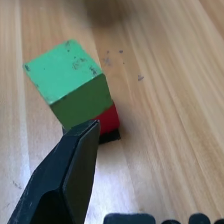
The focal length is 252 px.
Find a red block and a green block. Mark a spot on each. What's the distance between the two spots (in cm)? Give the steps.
Red block: at (108, 119), depth ~ 20.2 cm
Green block: at (69, 81), depth ~ 15.5 cm
Gap across the image ~ 3.0 cm
Depth gap = 20.2 - 15.5 = 4.7 cm
Total distance = sqrt(gap across the image**2 + depth gap**2) = sqrt(3.0**2 + 4.7**2) = 5.6 cm
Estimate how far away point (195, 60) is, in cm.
26.2
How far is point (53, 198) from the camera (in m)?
0.078
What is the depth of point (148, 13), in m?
0.301
